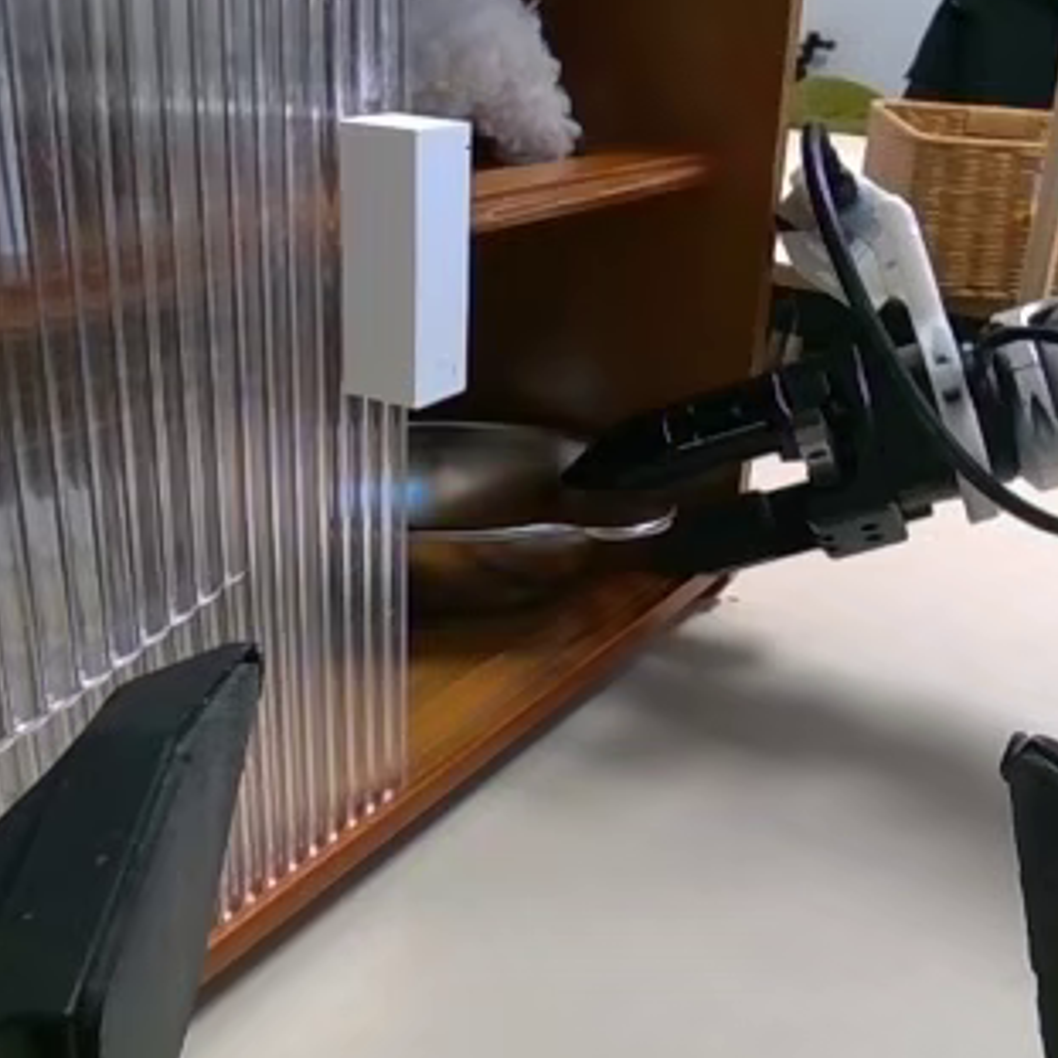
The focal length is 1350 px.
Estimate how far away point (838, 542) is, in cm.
42.7
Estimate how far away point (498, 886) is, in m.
0.358
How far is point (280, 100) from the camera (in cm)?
25.5
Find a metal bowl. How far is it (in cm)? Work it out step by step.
Pixel: (501, 539)
Endpoints: (537, 430), (537, 600)
Apparent size = 600 - 430 = 170 px
Physical size ~ 6.0 cm
Depth = focal length * physical size / apparent size = 1350 * 6.0 / 170 = 47.6 cm
